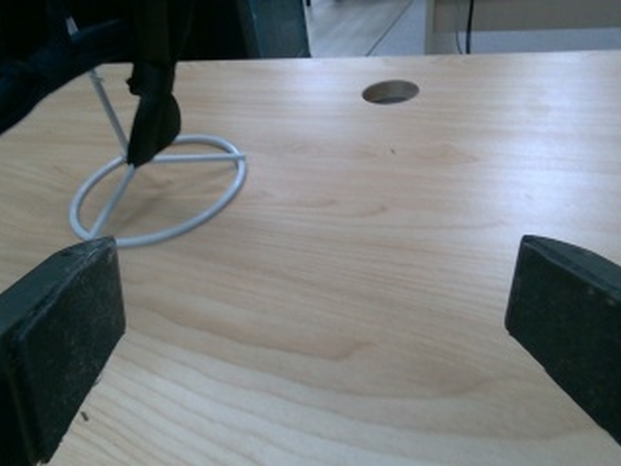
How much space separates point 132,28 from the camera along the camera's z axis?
0.204 meters

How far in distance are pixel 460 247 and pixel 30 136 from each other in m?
0.446

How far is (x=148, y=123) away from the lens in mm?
227

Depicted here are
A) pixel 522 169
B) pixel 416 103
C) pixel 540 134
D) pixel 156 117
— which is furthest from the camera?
pixel 416 103

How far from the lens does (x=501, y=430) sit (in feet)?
0.523

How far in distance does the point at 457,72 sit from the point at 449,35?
1.230m

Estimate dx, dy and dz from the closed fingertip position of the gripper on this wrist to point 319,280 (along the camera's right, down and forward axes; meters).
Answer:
(0.004, 0.019, 0.112)

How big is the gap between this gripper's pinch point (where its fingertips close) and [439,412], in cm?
9.6

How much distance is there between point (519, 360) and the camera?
17.9 centimetres

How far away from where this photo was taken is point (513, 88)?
0.353m

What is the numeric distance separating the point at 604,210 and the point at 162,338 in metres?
0.242

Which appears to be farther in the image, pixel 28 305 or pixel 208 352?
pixel 208 352

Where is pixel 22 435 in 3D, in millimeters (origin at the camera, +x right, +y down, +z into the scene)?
(-42, 29, 58)

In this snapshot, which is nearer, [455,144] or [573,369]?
[573,369]

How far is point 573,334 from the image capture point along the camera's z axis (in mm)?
80

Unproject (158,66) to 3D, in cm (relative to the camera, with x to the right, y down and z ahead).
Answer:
(-8.0, -8.7, 21.5)

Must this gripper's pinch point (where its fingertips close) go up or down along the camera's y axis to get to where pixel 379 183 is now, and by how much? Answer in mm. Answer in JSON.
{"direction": "up", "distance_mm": 39}

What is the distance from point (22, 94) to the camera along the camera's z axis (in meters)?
0.198

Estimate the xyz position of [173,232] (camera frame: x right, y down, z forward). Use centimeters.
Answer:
(-8.8, -0.1, 26.6)

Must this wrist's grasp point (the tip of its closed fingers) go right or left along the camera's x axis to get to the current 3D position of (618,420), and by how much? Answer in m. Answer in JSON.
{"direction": "right", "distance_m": 0.048}

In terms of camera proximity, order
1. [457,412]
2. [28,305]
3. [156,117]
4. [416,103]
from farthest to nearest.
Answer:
[416,103] → [156,117] → [457,412] → [28,305]

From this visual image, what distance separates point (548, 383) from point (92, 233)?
0.263 metres

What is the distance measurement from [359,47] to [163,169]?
2193 millimetres

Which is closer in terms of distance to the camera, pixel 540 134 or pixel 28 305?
pixel 28 305

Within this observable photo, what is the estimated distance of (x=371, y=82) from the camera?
15.77 inches

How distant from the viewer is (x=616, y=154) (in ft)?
0.888
